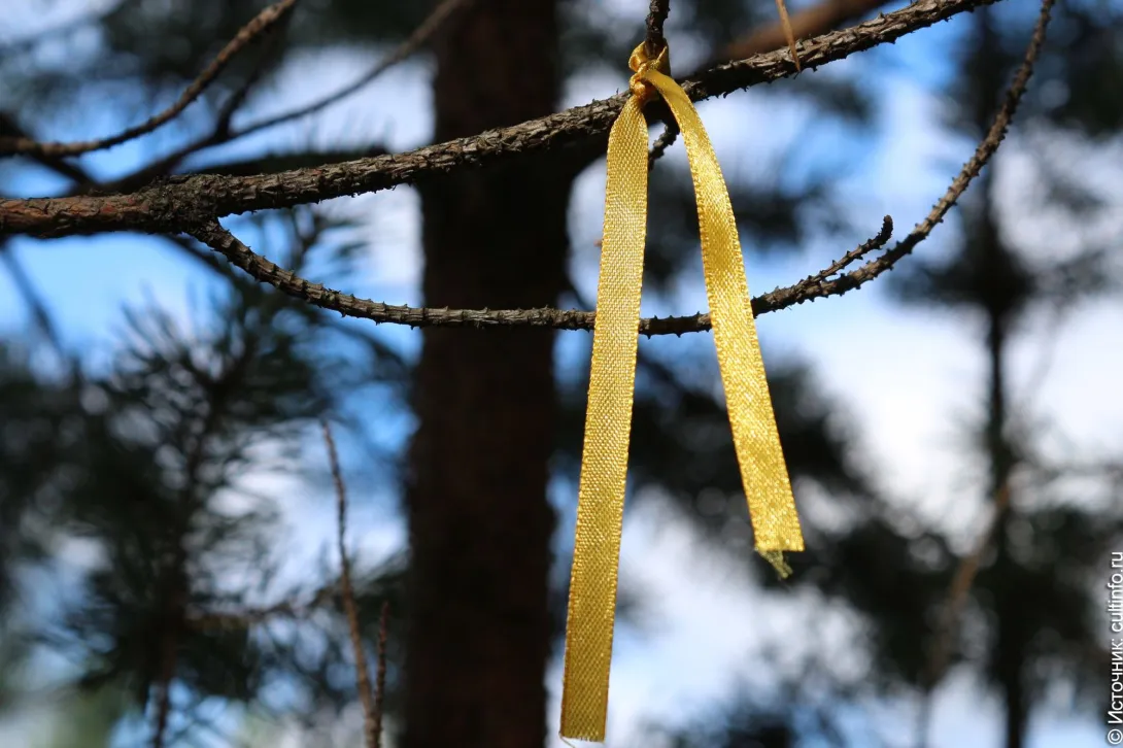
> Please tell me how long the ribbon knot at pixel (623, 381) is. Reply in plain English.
In the real world, the longest dimension of the ribbon knot at pixel (623, 381) is about 16.0 centimeters.
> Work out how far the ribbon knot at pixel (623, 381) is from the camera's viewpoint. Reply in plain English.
The ribbon knot at pixel (623, 381) is at a depth of 35.6 centimeters.
